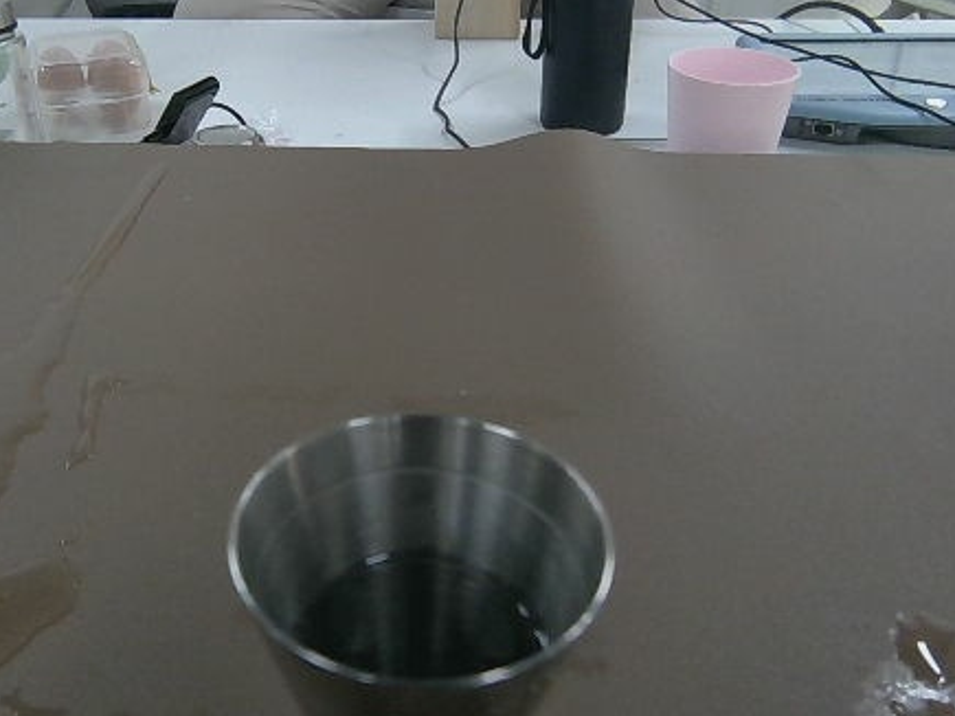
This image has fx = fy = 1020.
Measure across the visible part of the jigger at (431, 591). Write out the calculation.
Real size ≈ 4.5 cm
Endpoints: (281, 672), (598, 502)
Size in the image = √((598 - 281)² + (672 - 502)²) = 360 px
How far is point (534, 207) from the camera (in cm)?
48.2
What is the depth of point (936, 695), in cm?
23.8
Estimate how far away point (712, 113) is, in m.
0.59
